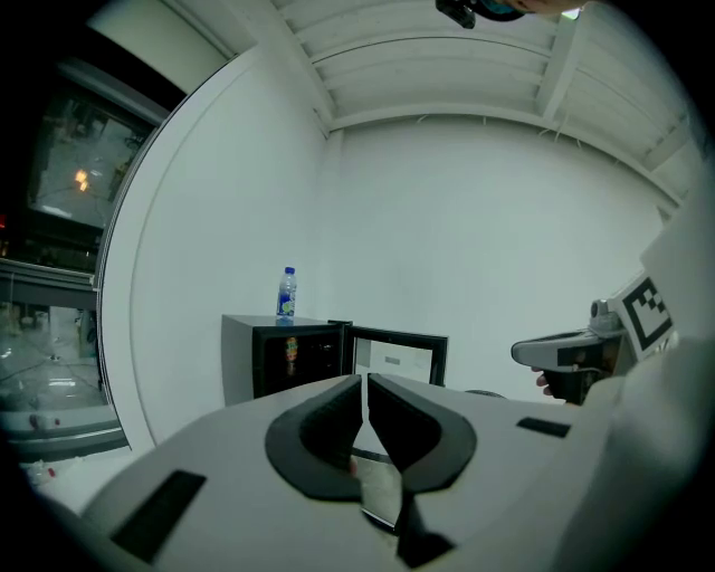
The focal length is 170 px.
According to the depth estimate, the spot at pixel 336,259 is 1.14 m from the camera.
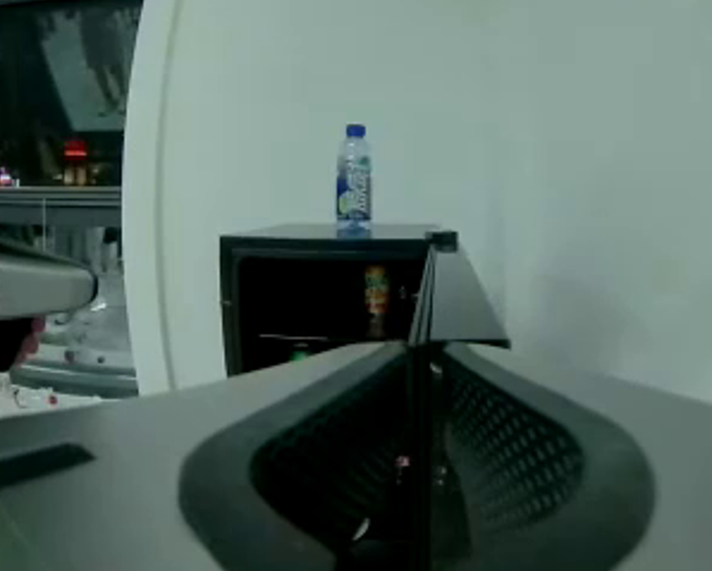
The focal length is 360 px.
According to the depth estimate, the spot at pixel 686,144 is 0.39 m from the camera.
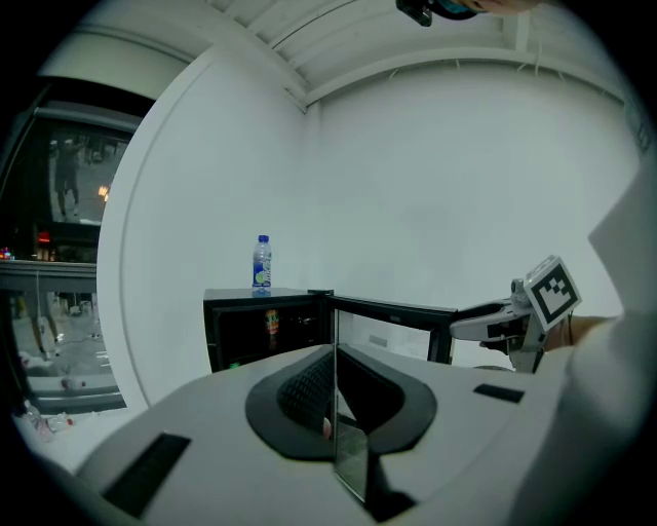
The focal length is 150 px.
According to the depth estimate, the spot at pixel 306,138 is 1.08 m from the camera.
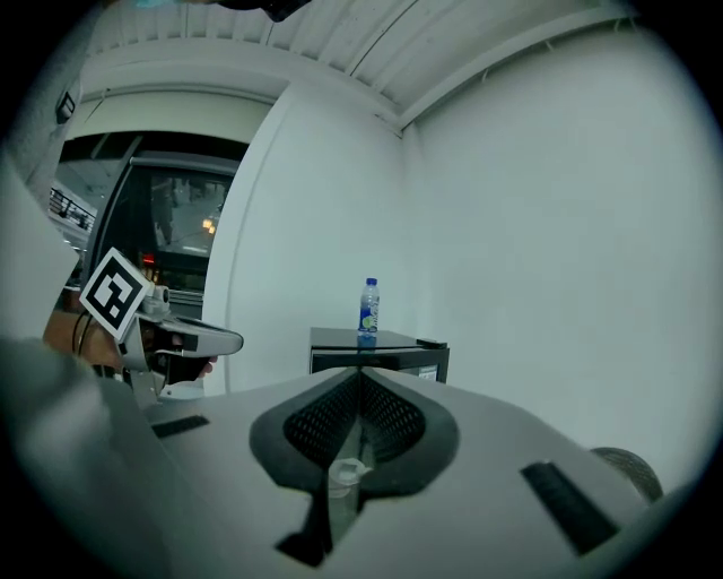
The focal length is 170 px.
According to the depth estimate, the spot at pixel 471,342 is 0.71 m from the camera.
